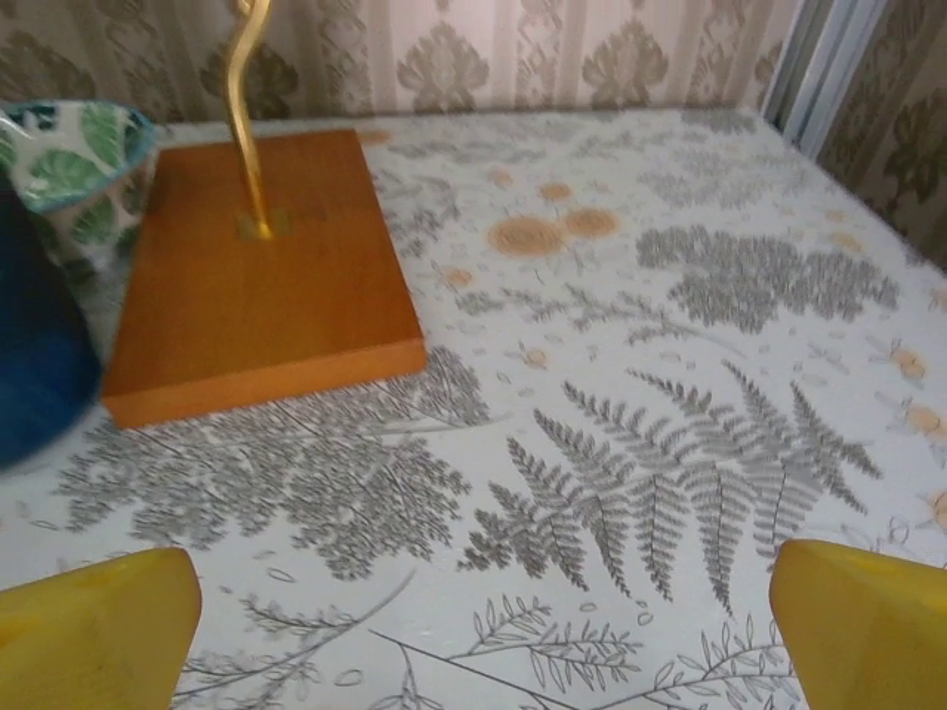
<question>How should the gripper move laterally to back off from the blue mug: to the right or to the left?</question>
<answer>Right</answer>
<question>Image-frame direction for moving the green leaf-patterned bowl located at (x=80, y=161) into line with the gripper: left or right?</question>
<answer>Right</answer>
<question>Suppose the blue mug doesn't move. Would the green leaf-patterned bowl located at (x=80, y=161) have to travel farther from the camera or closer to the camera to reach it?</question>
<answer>Closer</answer>
